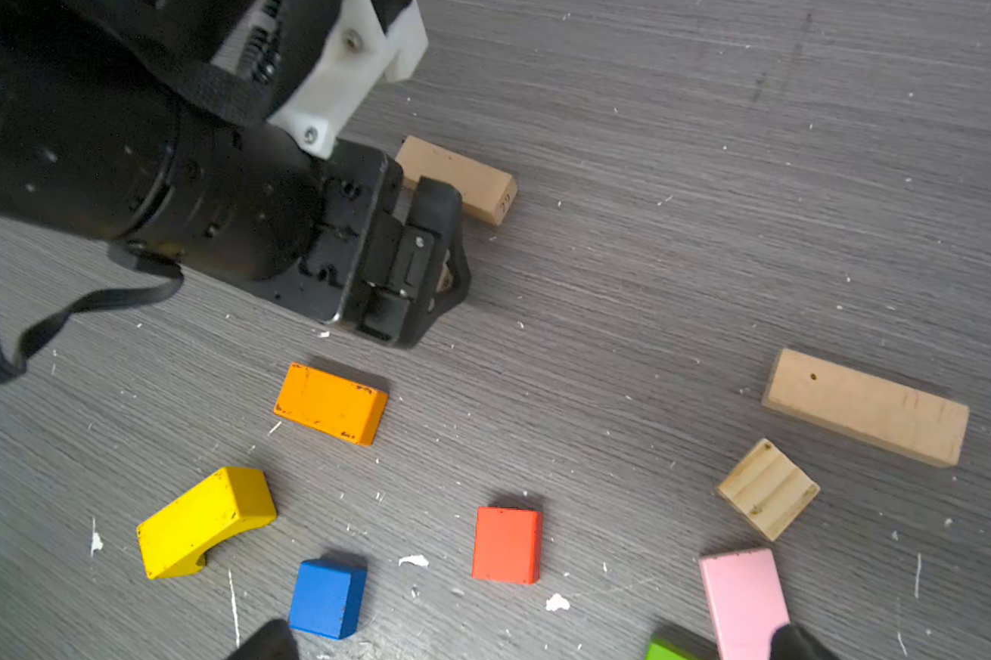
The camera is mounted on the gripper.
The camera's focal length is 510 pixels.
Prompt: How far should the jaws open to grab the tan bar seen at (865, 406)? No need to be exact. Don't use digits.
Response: One inch.

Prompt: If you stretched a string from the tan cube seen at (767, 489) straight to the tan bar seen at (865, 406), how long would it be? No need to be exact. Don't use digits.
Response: Two inches.

